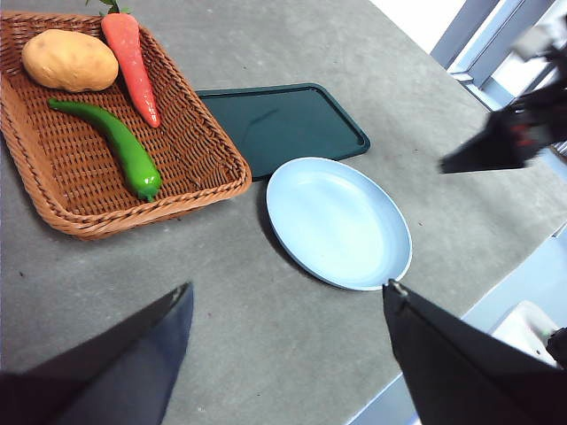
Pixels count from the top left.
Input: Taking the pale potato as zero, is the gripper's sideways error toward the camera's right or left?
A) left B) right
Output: B)
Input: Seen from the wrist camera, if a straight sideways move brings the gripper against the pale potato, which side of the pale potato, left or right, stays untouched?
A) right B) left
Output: B)
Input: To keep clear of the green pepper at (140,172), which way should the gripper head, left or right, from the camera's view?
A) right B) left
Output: A)
